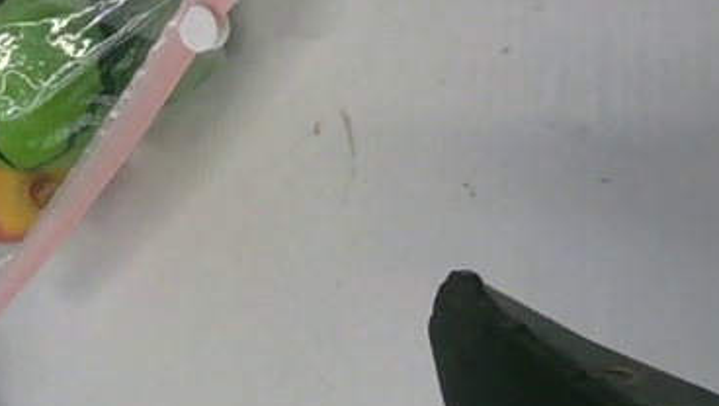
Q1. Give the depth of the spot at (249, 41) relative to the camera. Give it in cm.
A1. 34.8 cm

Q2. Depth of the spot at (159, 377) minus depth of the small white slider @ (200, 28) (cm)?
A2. 14.9 cm

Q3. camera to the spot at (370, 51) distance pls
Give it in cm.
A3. 30.4 cm

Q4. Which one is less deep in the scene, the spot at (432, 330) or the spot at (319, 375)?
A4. the spot at (432, 330)

